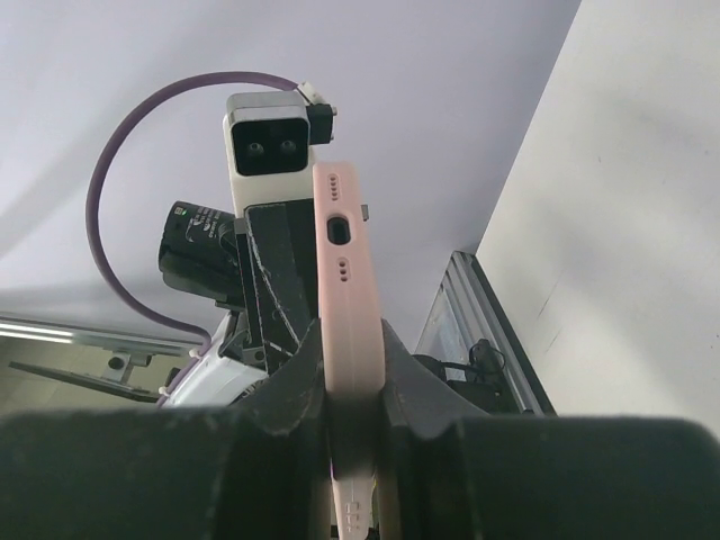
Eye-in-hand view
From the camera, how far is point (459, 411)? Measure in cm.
about 7.6 cm

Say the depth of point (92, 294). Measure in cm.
about 79.3 cm

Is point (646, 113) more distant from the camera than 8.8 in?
yes

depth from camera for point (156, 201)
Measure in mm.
about 696 mm

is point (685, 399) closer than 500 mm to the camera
yes

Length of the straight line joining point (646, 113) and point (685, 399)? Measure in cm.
about 24.0 cm

